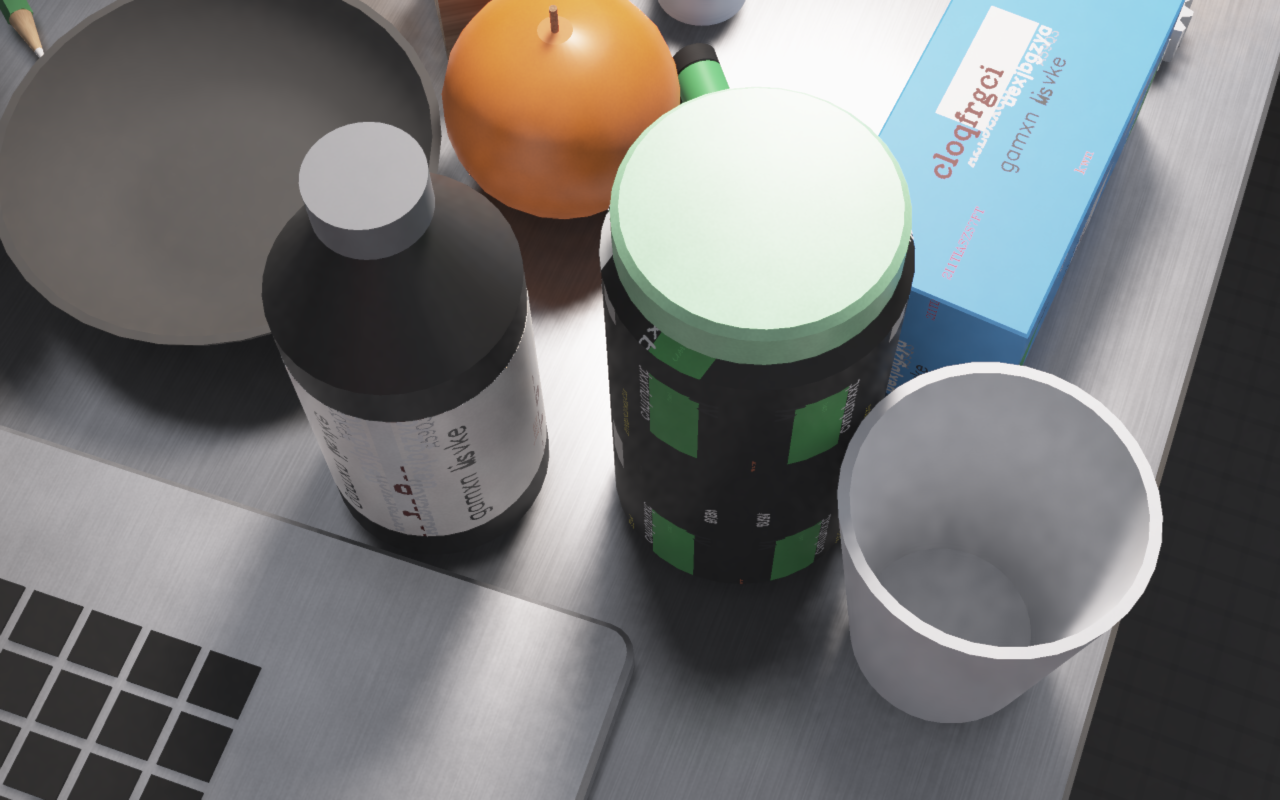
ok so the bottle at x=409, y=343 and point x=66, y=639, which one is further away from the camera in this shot Point x=66, y=639
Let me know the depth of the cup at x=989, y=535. 19.7 in
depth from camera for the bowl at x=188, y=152 22.9 in
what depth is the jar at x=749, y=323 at 15.0 in
